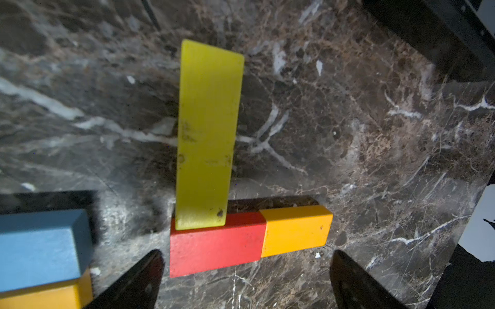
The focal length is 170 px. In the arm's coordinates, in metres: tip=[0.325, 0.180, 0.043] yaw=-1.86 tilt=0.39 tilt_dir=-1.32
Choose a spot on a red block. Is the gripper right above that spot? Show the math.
Red block: pixel (214, 246)
Going straight down, the gripper lands at: (236, 232)
Gap right in the picture ≈ -0.014 m
Gap up in the picture ≈ -0.006 m
Picture right, in the arm's axes = (cos(yaw), sin(yaw)) = (cos(-1.86), sin(-1.86)) = (-0.285, -0.958)
Picture up, in the arm's axes = (-sin(yaw), cos(yaw)) = (0.958, -0.285)
Move = gap right * picture right + gap up * picture up = -0.014 * (-0.285, -0.958) + (-0.006) * (0.958, -0.285) = (-0.002, 0.015) m
New position = tip + move = (0.325, 0.180) + (-0.002, 0.015) = (0.323, 0.195) m
Distance to move = sqrt((-0.002)^2 + 0.015^2) = 0.015 m
Lined up (within 0.02 m)? 0.015 < 0.02, so yes
